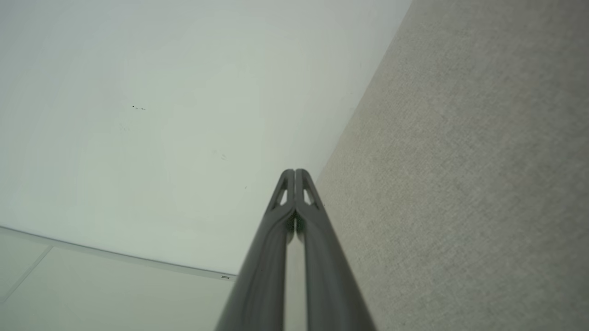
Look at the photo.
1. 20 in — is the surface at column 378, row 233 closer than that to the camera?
yes
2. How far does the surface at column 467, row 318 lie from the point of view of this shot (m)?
I'd estimate 0.139 m.
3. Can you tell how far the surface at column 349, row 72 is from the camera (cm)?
Around 55.1 cm.
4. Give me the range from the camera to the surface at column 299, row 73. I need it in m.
Roughly 0.557 m.
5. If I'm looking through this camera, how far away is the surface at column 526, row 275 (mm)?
116 mm from the camera.
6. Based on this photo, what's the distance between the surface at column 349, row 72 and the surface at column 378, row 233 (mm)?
That's roughly 432 mm.
